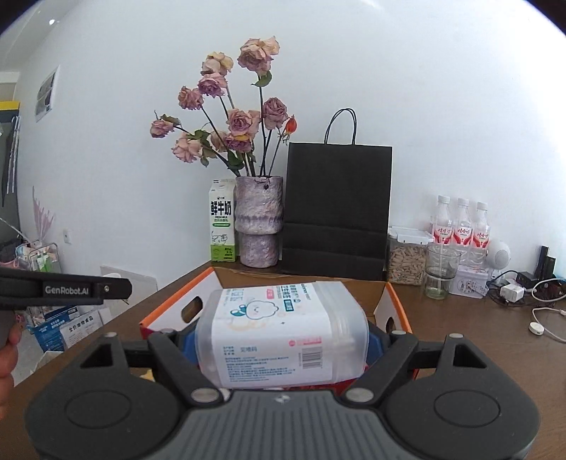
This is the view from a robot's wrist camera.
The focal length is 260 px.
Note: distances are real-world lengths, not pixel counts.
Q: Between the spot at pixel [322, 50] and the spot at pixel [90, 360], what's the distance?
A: Between the spot at pixel [322, 50] and the spot at pixel [90, 360], the distance is 33 in.
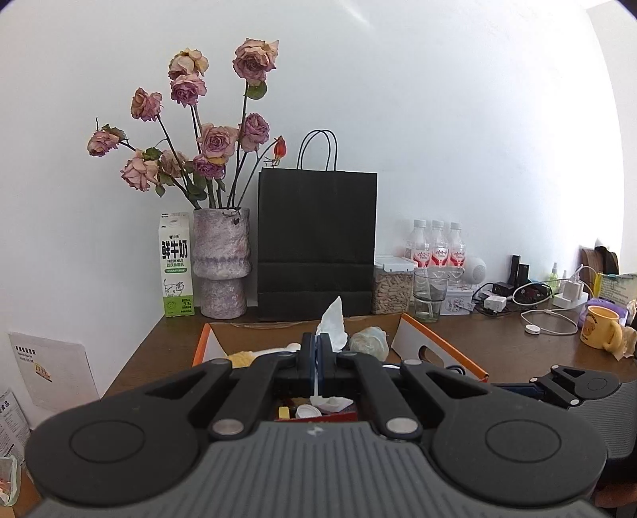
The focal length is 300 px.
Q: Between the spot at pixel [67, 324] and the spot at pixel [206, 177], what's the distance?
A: Between the spot at pixel [67, 324] and the spot at pixel [206, 177], the distance is 27 in.
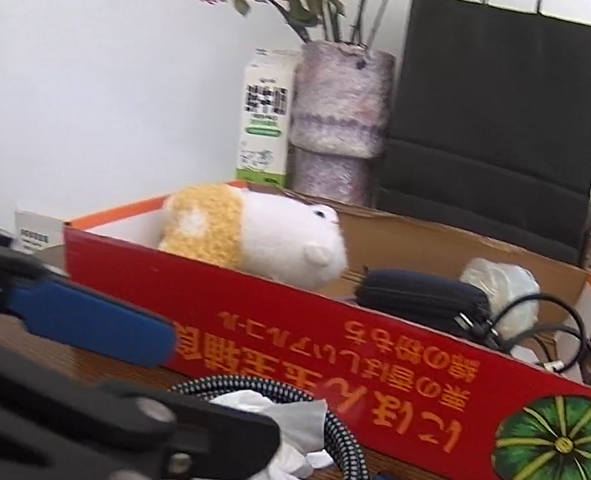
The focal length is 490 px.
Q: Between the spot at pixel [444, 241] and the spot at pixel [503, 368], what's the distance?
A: Between the spot at pixel [444, 241] and the spot at pixel [503, 368], the distance is 9 in.
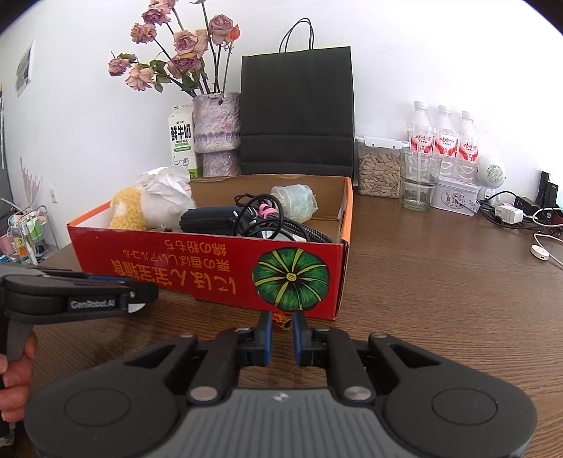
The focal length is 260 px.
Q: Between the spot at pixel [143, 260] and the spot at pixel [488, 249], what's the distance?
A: Between the spot at pixel [143, 260] and the spot at pixel [488, 249], the distance is 18 in.
